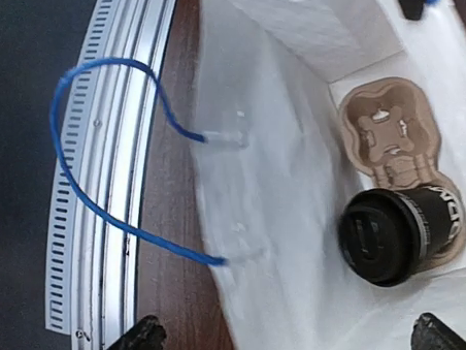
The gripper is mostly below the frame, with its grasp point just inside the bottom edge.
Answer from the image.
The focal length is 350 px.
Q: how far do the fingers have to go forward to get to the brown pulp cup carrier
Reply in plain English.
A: In the pointing direction, the distance still to close between the jaws and the brown pulp cup carrier is 303 millimeters.
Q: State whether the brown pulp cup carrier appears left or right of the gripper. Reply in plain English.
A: Relative to the end effector, the brown pulp cup carrier falls on the right.
